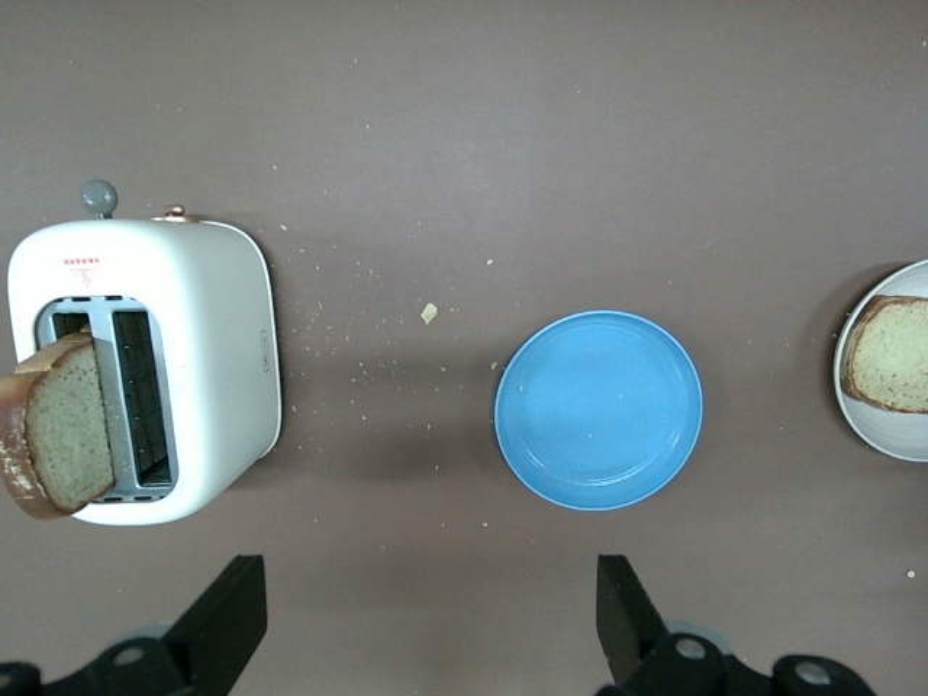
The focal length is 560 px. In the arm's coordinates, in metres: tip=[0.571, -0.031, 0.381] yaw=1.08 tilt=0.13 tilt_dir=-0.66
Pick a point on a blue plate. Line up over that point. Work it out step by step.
Blue plate: pixel (598, 419)
Where the gripper would land: (466, 333)
Offset right in the picture ≈ 0.129 m
Offset up in the picture ≈ -0.088 m
Picture right, in the arm's axes = (cos(yaw), sin(yaw)) = (cos(1.08), sin(1.08)) = (0.471, 0.882)
Picture up, in the arm's axes = (-sin(yaw), cos(yaw)) = (-0.882, 0.471)
Move = offset right × picture right + offset up × picture up = 0.129 × (0.471, 0.882) + (-0.088) × (-0.882, 0.471) = (0.138, 0.072) m
Goal = tip + move = (0.571, -0.031) + (0.138, 0.072) = (0.709, 0.041) m
Distance to move = √(0.138² + 0.072²) = 0.156 m
Lined up already (within 0.02 m)? 0.156 ≥ 0.02, so no
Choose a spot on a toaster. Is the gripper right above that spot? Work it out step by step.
Toaster: pixel (168, 289)
Where the gripper would land: (466, 333)
Offset right in the picture ≈ -0.198 m
Offset up in the picture ≈ 0.062 m
Picture right, in the arm's axes = (cos(yaw), sin(yaw)) = (cos(1.08), sin(1.08)) = (0.471, 0.882)
Picture up, in the arm's axes = (-sin(yaw), cos(yaw)) = (-0.882, 0.471)
Move = offset right × picture right + offset up × picture up = -0.198 × (0.471, 0.882) + 0.062 × (-0.882, 0.471) = (-0.148, -0.145) m
Goal = tip + move = (0.571, -0.031) + (-0.148, -0.145) = (0.423, -0.176) m
Distance to move = √((-0.148)² + (-0.145)²) = 0.207 m
Lined up (within 0.02 m)? 0.207 ≥ 0.02, so no
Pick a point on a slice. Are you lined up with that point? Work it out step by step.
Slice: pixel (55, 460)
Where the gripper would land: (466, 333)
Offset right in the picture ≈ -0.252 m
Offset up in the picture ≈ -0.038 m
Picture right, in the arm's axes = (cos(yaw), sin(yaw)) = (cos(1.08), sin(1.08)) = (0.471, 0.882)
Picture up, in the arm's axes = (-sin(yaw), cos(yaw)) = (-0.882, 0.471)
Move = offset right × picture right + offset up × picture up = -0.252 × (0.471, 0.882) + (-0.038) × (-0.882, 0.471) = (-0.085, -0.240) m
Goal = tip + move = (0.571, -0.031) + (-0.085, -0.240) = (0.486, -0.271) m
Distance to move = √((-0.085)² + (-0.240)²) = 0.255 m
Lined up (within 0.02 m)? 0.255 ≥ 0.02, so no
